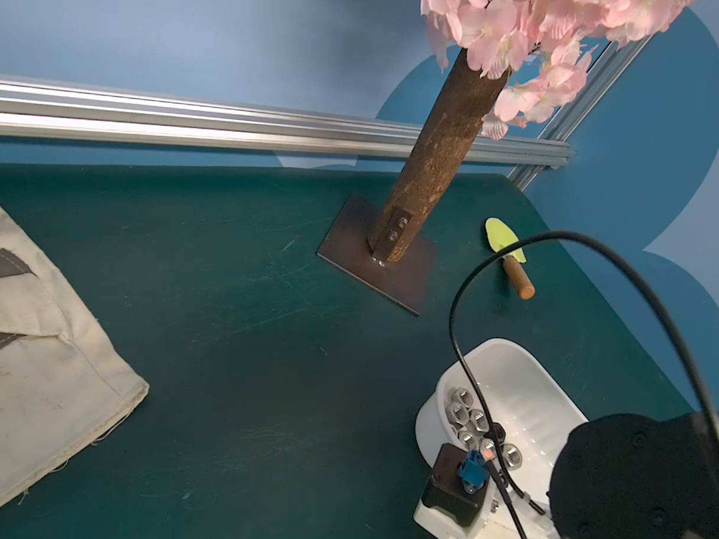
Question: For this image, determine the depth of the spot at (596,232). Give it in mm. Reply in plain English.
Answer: Measured from the camera, the spot at (596,232) is 736 millimeters away.

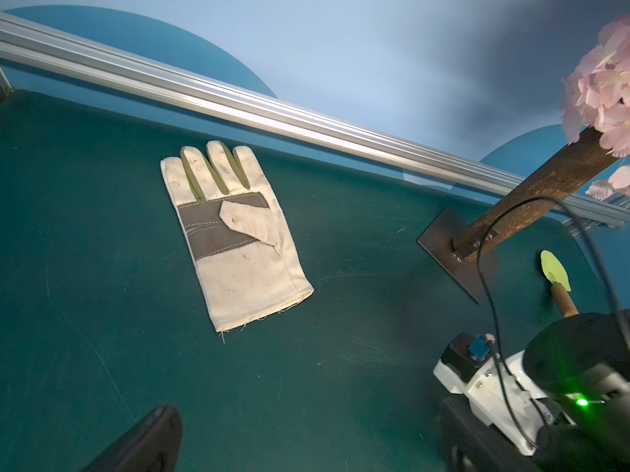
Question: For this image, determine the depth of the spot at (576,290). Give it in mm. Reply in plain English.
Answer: Measured from the camera, the spot at (576,290) is 539 millimeters away.

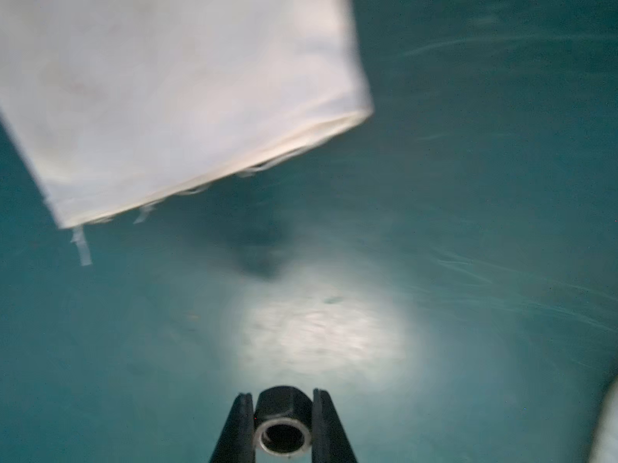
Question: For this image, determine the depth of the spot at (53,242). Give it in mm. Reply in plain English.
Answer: Measured from the camera, the spot at (53,242) is 105 millimeters away.

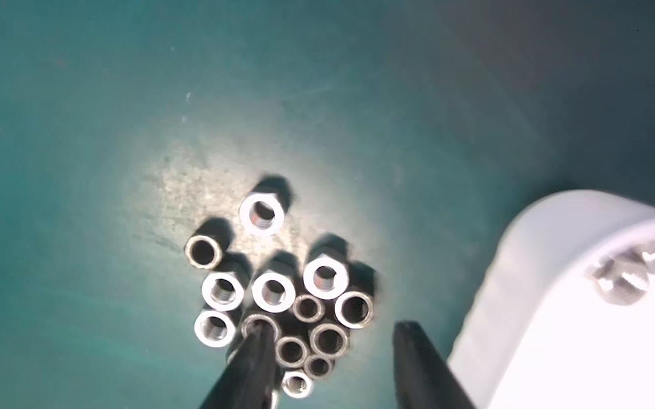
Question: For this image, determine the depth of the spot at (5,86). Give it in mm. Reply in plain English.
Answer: Measured from the camera, the spot at (5,86) is 181 millimeters away.

